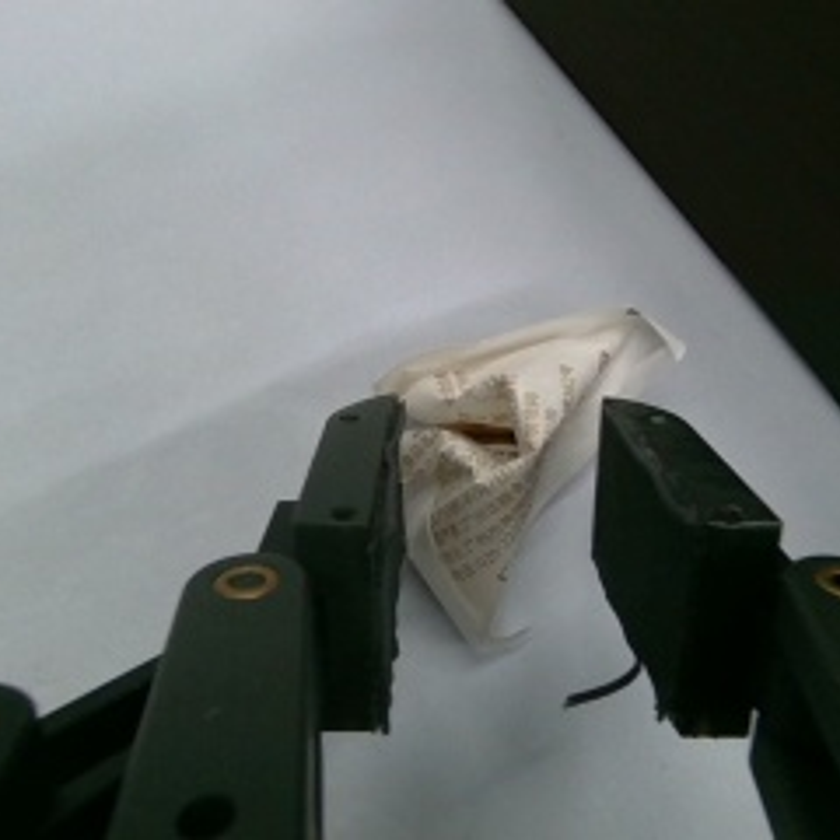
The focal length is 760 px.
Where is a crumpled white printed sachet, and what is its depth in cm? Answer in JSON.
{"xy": [540, 390], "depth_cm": 9.9}
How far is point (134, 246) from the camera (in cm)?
12.7
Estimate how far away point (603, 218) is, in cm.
14.1
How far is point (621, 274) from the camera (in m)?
0.139
